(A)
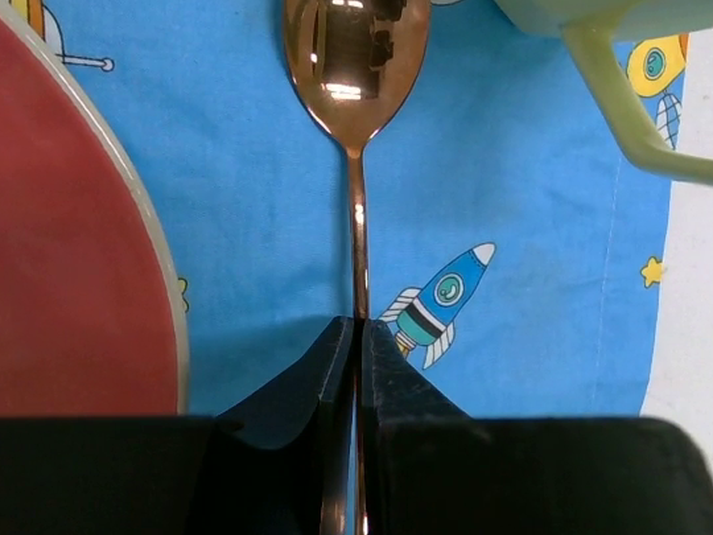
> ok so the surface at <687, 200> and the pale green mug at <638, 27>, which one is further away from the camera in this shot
The surface at <687, 200>.
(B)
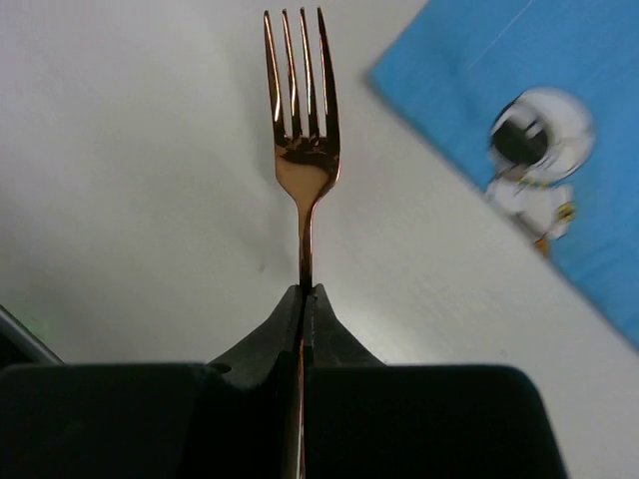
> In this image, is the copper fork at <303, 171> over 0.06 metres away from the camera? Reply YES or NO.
YES.
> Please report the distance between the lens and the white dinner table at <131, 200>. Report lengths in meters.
About 0.183 metres.
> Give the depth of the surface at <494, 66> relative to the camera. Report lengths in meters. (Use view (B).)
About 0.152 metres.
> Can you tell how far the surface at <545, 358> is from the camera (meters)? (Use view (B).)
About 0.173 metres.
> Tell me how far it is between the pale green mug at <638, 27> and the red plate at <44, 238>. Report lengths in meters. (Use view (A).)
About 0.141 metres.
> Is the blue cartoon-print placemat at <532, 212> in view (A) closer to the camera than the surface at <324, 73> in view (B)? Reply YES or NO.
NO.
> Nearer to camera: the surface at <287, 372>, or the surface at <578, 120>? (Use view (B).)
The surface at <287, 372>.
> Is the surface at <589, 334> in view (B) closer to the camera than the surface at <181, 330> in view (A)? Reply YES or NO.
NO.
